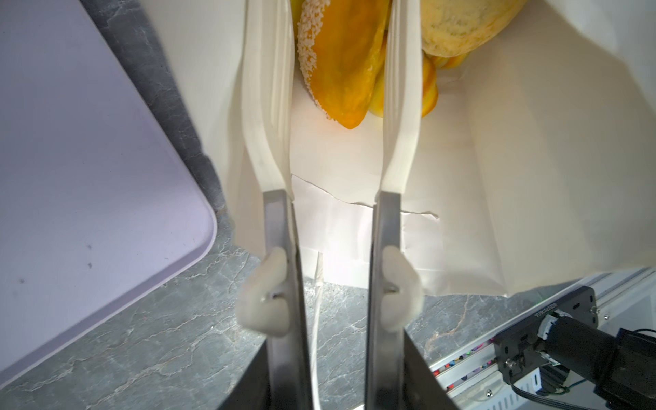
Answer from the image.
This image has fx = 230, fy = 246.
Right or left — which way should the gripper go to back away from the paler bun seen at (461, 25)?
Left.
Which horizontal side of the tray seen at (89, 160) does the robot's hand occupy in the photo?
Right.
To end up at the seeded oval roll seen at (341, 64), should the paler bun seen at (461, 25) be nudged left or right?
Left.
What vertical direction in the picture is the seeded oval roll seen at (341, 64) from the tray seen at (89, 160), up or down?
Up.
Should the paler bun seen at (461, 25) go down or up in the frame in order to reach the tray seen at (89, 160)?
Down.
